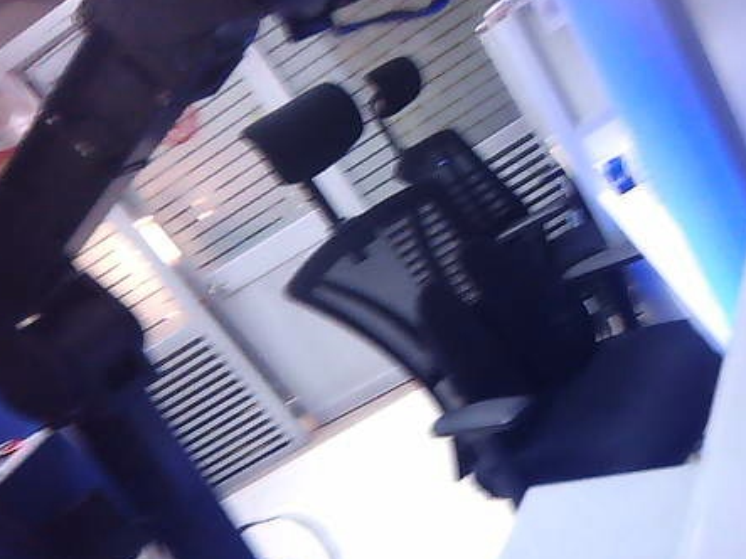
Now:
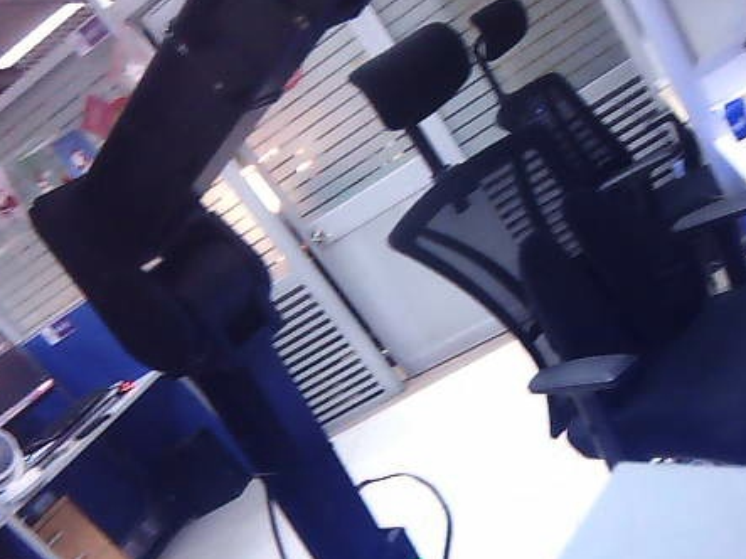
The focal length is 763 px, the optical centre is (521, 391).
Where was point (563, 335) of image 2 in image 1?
[464, 380]
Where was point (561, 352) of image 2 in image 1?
[463, 396]
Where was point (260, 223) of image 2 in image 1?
[156, 274]
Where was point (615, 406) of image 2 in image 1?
[513, 447]
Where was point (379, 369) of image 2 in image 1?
[284, 420]
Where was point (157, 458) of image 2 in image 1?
[44, 523]
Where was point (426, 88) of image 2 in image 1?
[320, 144]
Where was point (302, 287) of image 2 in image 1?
[200, 338]
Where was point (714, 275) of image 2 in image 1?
[609, 320]
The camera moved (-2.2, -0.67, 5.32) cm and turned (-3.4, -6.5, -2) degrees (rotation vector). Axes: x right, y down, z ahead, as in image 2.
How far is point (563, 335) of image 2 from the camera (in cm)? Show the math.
Match in image 1: (464, 380)
Lens distortion: small
Corrected for the turn = (464, 380) rotated by (3.4, 6.5, 2) degrees = (552, 334)
Shift in x = 552 − 563 = -11 px
Pixels from centre = 552 − 521 = 31 px
Depth = (focal length × move right − pixels from centre × move ahead) ÷ shift = (763 × (-2.2) − 31 × 5.32) ÷ (-11) = (-1678.6 − 164.92) ÷ (-11) = -1843.52 ÷ (-11) = 167.6 cm
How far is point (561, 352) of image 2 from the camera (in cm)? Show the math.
Match in image 1: (463, 396)
Lens distortion: small
Corrected for the turn = (463, 396) rotated by (3.4, 6.5, 2) degrees = (550, 350)
Shift in x = 550 − 561 = -11 px
Pixels from centre = 550 − 521 = 29 px
Depth = (focal length × move right − pixels from centre × move ahead) ÷ shift = (763 × (-2.2) − 29 × 5.32) ÷ (-11) = (-1678.6 − 154.28) ÷ (-11) = -1832.88 ÷ (-11) = 166.6 cm
